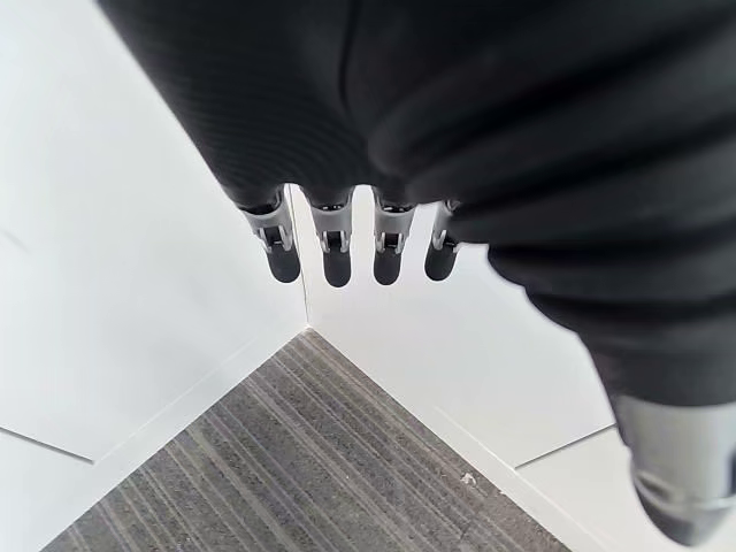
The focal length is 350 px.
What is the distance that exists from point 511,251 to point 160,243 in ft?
1.128

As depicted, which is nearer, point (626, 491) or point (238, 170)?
point (238, 170)

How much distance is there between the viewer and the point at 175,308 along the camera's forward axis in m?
0.403

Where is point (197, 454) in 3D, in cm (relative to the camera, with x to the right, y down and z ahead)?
(-26.4, 24.9, 51.6)

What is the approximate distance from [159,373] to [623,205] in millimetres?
535

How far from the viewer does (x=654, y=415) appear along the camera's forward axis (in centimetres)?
6.7

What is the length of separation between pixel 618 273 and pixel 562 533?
57.0 cm

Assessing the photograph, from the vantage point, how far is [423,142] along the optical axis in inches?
2.37

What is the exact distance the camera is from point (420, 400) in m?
0.520

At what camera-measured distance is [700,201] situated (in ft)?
0.147

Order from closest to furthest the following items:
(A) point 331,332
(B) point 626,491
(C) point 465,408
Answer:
(B) point 626,491
(C) point 465,408
(A) point 331,332

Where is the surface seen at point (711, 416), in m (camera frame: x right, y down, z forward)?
(0.060, 0.024, 0.062)

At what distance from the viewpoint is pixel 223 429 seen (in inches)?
21.08

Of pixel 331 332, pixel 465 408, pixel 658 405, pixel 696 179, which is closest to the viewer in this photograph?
pixel 696 179

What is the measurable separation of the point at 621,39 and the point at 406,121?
30mm

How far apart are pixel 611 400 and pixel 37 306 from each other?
377mm

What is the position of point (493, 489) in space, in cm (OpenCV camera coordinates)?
(17.1, 29.8, 51.1)

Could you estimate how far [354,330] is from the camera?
0.531 meters

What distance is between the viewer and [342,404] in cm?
56.1

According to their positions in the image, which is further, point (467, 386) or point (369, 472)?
point (369, 472)

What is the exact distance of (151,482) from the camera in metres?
0.496

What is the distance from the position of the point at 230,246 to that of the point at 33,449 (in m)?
0.311
